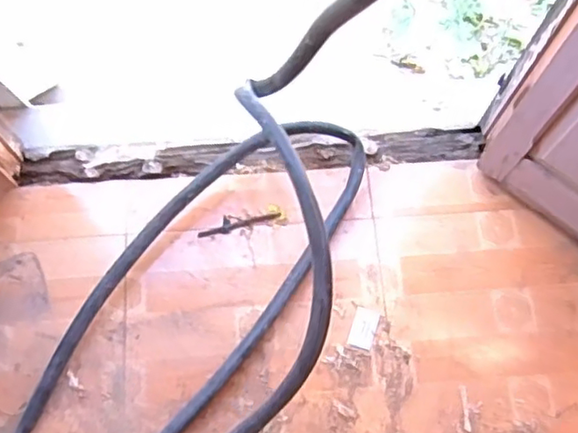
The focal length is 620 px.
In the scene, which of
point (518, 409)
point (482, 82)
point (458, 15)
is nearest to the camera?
point (518, 409)

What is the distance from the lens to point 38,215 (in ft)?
4.912

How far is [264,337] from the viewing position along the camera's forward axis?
1.369 metres

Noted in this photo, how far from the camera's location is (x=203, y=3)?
202.0cm

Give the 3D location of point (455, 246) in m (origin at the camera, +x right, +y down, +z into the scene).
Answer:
(0.392, 0.071, 1.447)

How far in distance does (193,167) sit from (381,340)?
61.1 cm

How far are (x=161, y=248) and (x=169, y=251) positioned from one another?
0.021 meters

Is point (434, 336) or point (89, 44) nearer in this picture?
point (434, 336)

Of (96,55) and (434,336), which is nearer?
(434,336)

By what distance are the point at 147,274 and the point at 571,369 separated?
976mm

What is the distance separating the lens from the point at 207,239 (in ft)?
4.783

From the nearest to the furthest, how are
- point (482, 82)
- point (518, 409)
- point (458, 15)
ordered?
point (518, 409)
point (482, 82)
point (458, 15)

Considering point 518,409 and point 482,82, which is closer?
point 518,409

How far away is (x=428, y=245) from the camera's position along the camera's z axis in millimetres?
1460

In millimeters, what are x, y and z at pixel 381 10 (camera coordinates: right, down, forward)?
(295, -654, 1958)

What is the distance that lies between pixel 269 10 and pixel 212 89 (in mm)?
340

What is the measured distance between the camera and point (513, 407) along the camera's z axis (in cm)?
133.7

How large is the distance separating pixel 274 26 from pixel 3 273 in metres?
1.098

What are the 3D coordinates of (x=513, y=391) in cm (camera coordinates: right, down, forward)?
(49.2, 38.3, 134.9)

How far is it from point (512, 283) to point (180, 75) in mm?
1147

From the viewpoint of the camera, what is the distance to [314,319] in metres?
1.128

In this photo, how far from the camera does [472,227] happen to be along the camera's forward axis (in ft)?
4.862

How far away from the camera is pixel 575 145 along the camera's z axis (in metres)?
1.227
